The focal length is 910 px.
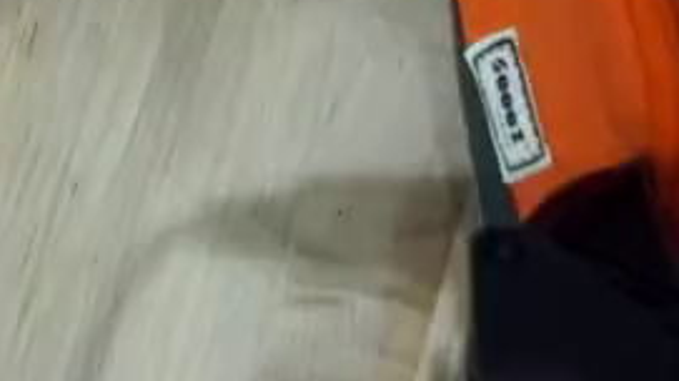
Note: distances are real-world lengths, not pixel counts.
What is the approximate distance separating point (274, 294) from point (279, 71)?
0.069 m

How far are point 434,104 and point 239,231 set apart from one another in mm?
71

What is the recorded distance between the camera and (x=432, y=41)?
0.281 metres

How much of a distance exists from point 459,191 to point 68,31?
13.4cm

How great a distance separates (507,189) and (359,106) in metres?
0.074

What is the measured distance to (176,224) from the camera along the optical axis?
288 mm

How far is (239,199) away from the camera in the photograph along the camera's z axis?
28.5cm

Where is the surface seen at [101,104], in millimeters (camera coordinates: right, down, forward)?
(-73, -27, 295)

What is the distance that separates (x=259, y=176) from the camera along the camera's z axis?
285 mm

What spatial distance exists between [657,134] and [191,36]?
0.163 metres

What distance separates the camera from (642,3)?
0.586ft

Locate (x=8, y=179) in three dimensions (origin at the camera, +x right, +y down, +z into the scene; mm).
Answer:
(-101, -4, 298)

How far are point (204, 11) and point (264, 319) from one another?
0.322 ft

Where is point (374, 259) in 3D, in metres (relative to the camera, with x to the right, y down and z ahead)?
(0.011, 0.021, 0.277)

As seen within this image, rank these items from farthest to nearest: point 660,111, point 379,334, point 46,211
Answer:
1. point 46,211
2. point 379,334
3. point 660,111

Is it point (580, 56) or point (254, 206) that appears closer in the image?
point (580, 56)

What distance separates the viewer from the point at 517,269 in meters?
0.140

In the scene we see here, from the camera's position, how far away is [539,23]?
20.0 centimetres

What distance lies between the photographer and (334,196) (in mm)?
281

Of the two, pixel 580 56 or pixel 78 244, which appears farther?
pixel 78 244

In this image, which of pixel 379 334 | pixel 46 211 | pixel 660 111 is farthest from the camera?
pixel 46 211

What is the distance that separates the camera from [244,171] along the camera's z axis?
286mm
